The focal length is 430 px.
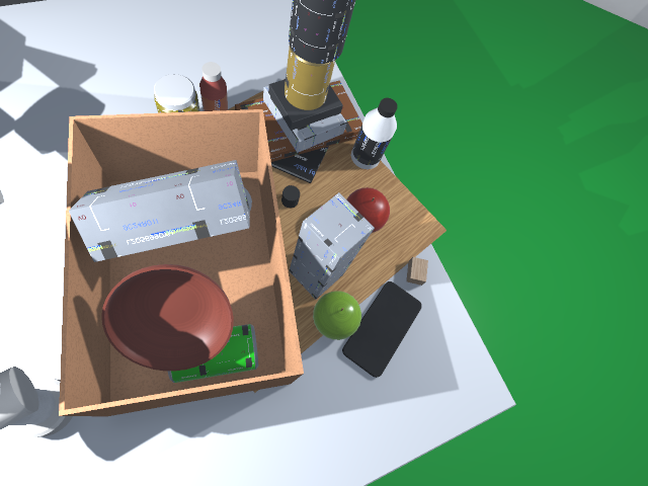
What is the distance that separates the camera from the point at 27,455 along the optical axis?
572 millimetres

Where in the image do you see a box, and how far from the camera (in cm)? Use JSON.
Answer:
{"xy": [328, 244], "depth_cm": 53.6}

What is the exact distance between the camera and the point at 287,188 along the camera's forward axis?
2.467 ft

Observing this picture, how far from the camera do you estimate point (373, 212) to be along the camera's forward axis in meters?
0.714

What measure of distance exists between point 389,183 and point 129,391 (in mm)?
560

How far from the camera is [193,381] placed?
63.5 cm

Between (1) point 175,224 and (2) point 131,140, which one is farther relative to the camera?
(2) point 131,140

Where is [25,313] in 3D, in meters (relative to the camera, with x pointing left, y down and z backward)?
(0.441, 0.104, -0.636)

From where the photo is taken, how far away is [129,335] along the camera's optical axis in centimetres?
55.9

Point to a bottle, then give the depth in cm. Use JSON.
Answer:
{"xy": [375, 135], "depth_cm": 73.3}

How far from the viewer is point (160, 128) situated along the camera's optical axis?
0.626 m

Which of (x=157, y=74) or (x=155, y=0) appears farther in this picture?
(x=155, y=0)

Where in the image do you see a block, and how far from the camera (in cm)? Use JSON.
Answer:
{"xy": [417, 270], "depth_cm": 74.2}

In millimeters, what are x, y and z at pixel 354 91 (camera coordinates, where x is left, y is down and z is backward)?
(-137, -670, -1902)

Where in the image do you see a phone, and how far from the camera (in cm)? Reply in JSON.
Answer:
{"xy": [382, 329], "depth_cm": 70.7}

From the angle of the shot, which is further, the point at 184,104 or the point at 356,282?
the point at 356,282

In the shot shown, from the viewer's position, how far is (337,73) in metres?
0.908

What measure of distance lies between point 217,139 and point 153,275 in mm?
248

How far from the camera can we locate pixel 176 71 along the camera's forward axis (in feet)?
2.764

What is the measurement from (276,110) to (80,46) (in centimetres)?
41.4

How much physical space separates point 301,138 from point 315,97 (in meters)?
0.073
